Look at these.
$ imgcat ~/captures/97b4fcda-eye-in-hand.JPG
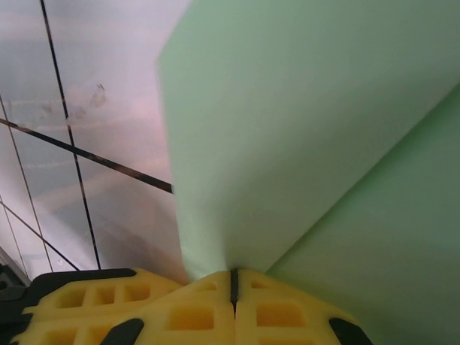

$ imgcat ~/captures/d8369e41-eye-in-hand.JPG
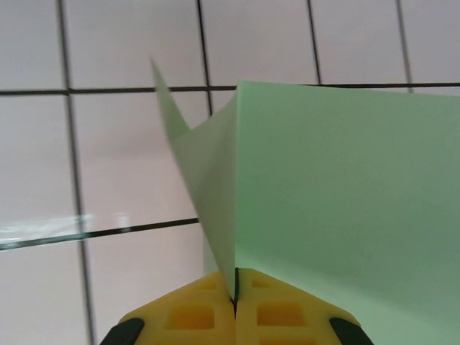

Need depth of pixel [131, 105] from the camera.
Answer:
0.216 meters
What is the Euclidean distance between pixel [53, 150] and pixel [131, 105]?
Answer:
0.061 meters
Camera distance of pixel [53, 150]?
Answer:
0.199 meters
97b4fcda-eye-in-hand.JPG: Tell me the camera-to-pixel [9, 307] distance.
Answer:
0.104 meters
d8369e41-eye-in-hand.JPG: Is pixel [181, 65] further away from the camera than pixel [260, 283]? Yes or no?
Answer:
yes
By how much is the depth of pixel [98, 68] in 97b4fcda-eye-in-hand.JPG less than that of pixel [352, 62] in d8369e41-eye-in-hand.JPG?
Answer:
0.155 meters
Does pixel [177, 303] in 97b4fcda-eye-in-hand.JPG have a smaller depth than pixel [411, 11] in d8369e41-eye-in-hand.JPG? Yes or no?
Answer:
yes
